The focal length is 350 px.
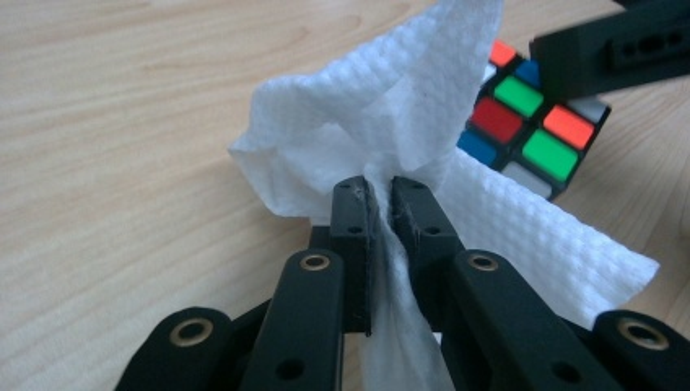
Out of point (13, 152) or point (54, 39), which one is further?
point (54, 39)

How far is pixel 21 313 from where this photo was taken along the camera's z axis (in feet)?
0.351

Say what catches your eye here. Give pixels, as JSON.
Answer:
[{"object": "bunched white wipe", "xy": [391, 114]}]

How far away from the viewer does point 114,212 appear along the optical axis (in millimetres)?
130

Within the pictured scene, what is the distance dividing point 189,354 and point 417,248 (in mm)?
44

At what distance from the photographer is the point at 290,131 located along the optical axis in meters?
0.099

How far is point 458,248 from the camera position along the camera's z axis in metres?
0.071

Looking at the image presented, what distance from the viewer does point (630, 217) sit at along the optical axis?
17.5 centimetres

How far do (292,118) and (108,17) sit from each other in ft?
0.566

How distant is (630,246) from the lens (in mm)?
163

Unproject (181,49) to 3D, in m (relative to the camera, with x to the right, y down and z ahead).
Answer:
(-0.088, -0.079, 0.190)

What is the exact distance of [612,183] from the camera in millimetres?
187

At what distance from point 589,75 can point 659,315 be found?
108mm

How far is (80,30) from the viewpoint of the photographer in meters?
0.186

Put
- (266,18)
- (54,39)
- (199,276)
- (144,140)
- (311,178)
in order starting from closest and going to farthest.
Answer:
(311,178)
(199,276)
(144,140)
(54,39)
(266,18)

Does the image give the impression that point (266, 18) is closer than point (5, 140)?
No

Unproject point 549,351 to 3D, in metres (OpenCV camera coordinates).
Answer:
(0.027, 0.021, 0.046)
